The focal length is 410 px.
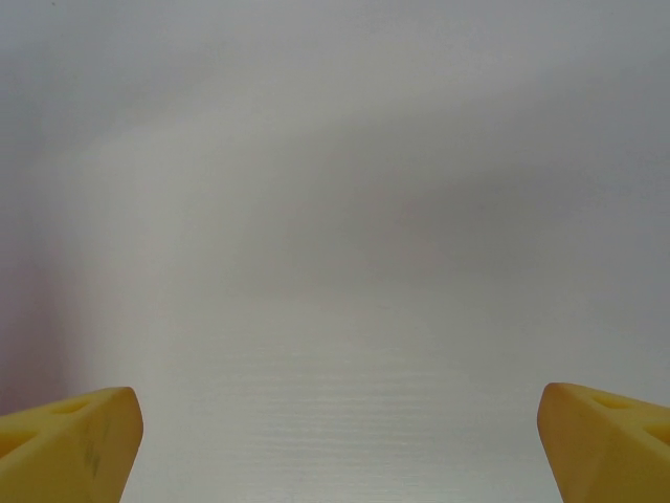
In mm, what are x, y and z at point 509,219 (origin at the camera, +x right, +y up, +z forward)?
(78, 14, 184)

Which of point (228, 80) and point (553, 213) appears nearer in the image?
point (553, 213)

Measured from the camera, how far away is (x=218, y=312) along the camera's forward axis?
0.712 feet

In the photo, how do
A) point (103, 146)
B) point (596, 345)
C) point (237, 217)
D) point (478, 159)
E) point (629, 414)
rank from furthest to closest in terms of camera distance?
point (103, 146) → point (237, 217) → point (478, 159) → point (596, 345) → point (629, 414)

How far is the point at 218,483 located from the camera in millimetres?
200

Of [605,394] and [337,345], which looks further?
[337,345]

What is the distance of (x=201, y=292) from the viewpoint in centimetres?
22.2

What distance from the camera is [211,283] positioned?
8.72 inches

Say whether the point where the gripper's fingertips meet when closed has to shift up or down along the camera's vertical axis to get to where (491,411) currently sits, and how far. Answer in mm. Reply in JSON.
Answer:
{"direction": "down", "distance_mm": 32}

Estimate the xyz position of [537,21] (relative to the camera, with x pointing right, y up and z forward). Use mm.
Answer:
(98, 112, 197)

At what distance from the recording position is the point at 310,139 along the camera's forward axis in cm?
22.1

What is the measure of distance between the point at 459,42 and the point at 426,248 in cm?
10.8

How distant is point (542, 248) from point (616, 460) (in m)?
0.122

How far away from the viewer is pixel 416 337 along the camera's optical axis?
18.6 cm

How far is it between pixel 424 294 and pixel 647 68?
141mm

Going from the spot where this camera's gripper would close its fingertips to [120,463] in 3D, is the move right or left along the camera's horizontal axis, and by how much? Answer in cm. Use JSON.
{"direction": "left", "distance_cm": 4.7}

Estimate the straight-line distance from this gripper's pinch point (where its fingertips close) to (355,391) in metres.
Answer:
0.101

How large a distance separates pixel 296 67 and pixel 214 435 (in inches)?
7.98

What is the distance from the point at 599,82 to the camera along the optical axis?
0.604 ft

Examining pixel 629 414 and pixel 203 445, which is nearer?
pixel 629 414

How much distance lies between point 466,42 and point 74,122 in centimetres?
25.3

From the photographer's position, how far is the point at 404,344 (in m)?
0.187

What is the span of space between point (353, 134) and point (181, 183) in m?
0.105

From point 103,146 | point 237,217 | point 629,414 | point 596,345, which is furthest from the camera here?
point 103,146

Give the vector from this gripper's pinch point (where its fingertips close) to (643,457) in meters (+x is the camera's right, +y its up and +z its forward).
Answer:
(0.047, 0.003, -0.030)

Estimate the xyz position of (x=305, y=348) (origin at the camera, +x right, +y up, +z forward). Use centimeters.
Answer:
(-1.6, -4.8, 20.0)

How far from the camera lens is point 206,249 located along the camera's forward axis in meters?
0.226
